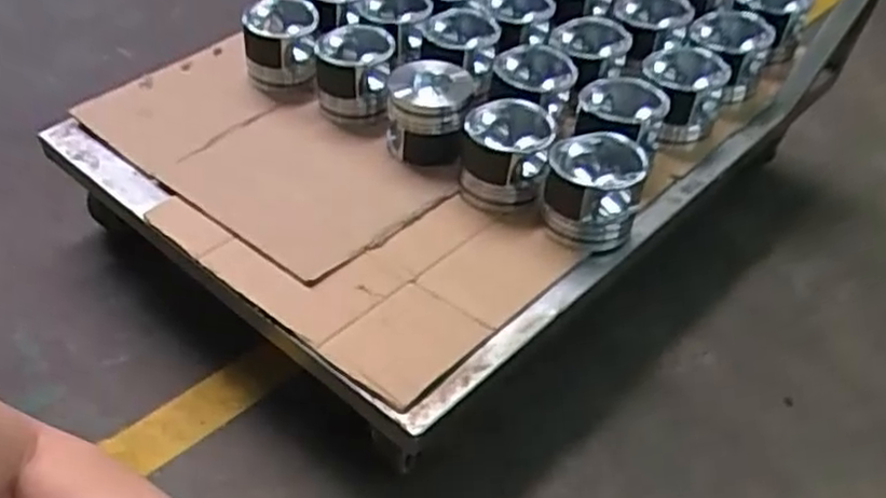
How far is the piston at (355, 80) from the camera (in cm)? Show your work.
Opposite edges: (354, 23), (354, 124)
Actual size ≈ 14.4 cm
Size in pixels = 124 − 23 = 101 px
Focal length ≈ 770 px
Depth = focal length × actual size / size in pixels = 770 × 14.4 / 101 = 109.8 cm
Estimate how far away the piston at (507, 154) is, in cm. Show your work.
Opposite edges: (507, 97), (507, 210)
Actual size ≈ 14.7 cm
Size in pixels = 210 − 97 = 113 px
Depth = focal length × actual size / size in pixels = 770 × 14.7 / 113 = 100.2 cm
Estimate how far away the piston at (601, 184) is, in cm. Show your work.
Opposite edges: (595, 131), (595, 252)
Actual size ≈ 14.9 cm
Size in pixels = 252 − 131 = 121 px
Depth = focal length × actual size / size in pixels = 770 × 14.9 / 121 = 94.8 cm
